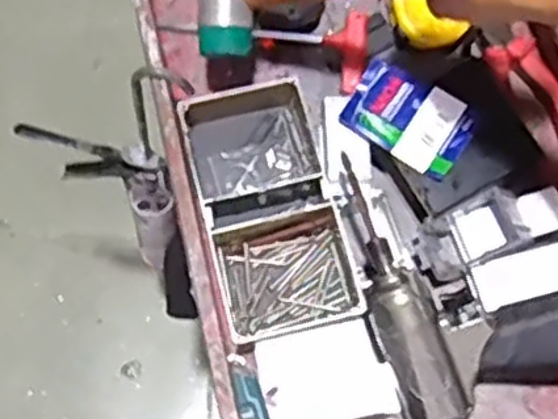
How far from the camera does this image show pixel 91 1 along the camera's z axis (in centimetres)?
146.9

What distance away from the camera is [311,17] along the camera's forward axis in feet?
2.48

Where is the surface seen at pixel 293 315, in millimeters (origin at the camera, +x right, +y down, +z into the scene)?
(11, 84, 678)

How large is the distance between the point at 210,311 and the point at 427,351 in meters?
0.16

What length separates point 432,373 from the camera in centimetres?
62.3

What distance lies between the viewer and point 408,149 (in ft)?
2.22

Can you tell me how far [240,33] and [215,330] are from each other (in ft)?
0.76

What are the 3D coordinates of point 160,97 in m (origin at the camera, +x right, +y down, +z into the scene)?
(-0.095, -0.089, 0.681)

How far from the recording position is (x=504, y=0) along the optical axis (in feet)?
1.59

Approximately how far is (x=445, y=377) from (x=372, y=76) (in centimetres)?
24.5

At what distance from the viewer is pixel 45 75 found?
142.1 cm

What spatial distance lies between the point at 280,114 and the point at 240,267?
13.9 cm

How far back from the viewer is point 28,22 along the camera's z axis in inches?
57.01

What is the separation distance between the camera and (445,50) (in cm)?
77.0

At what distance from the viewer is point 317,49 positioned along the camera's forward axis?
0.76 metres

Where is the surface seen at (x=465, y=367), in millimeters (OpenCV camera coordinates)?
(135, 114, 630)
